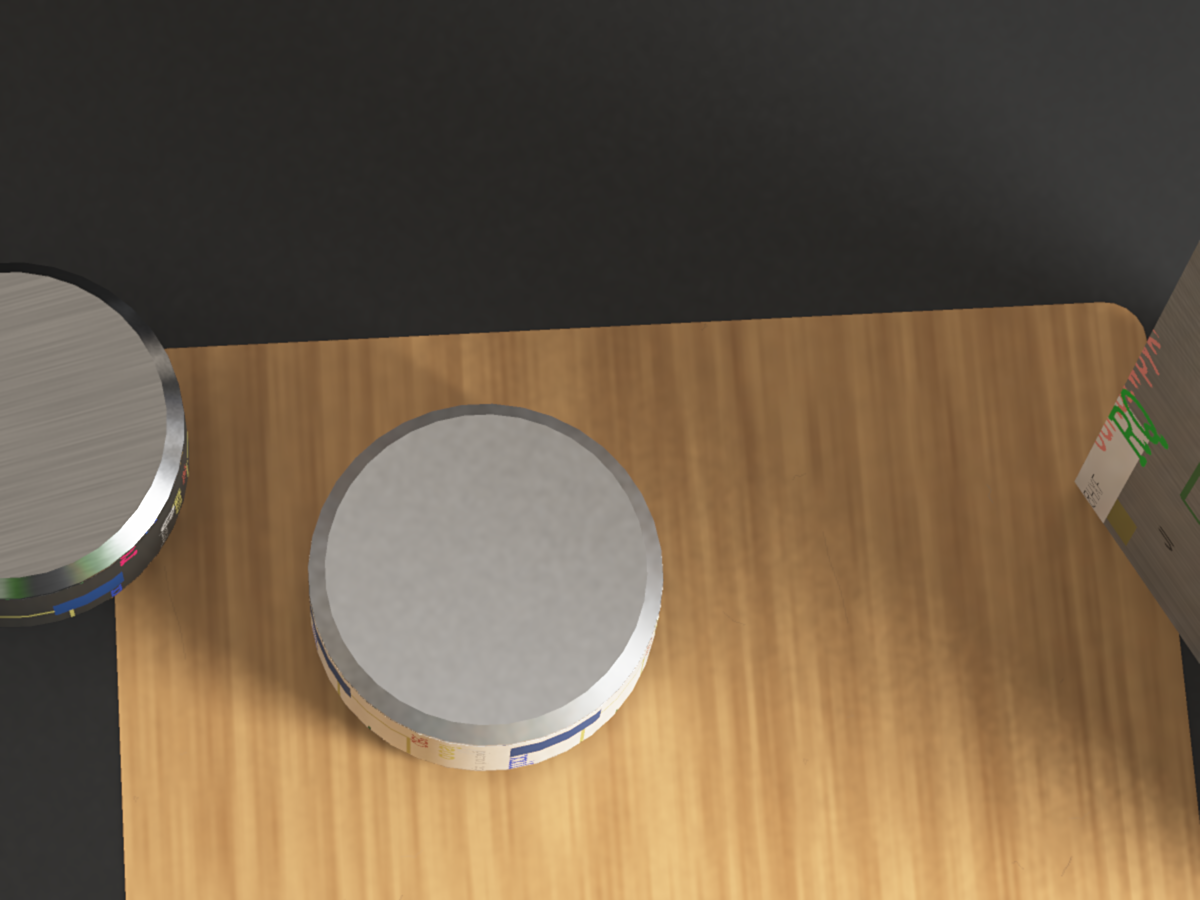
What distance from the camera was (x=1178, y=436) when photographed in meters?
1.00

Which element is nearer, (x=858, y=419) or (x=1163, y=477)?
(x=1163, y=477)

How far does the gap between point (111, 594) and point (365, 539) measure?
0.223ft

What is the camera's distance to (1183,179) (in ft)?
3.67

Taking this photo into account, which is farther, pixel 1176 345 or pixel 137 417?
pixel 137 417

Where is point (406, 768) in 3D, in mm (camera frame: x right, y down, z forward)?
(-47, 78, 1063)

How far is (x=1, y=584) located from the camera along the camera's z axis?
1.04 m

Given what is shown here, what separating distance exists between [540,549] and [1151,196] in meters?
0.19

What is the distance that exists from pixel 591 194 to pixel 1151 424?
171 mm

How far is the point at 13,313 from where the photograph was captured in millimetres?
1056

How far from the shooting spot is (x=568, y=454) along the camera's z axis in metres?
1.05

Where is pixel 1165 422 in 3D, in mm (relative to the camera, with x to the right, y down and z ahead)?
(130, -6, 1004)

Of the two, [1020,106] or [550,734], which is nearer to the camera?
[550,734]

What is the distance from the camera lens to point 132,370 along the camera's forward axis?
1.05m

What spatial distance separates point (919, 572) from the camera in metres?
1.08

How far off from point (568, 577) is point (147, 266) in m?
0.14

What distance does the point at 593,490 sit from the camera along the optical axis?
1049mm
